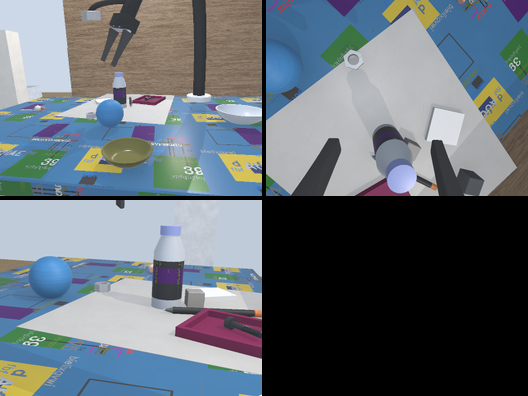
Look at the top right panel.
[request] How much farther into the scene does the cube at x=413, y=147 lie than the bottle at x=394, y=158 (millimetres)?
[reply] 90 mm
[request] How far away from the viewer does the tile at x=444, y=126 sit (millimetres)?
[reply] 288 mm
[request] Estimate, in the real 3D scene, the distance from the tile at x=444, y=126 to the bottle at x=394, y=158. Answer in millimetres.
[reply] 146 mm
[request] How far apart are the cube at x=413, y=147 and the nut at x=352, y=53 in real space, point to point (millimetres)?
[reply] 174 mm
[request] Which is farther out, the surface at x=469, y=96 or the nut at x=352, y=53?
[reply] the surface at x=469, y=96
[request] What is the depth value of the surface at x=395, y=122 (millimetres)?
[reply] 278 mm
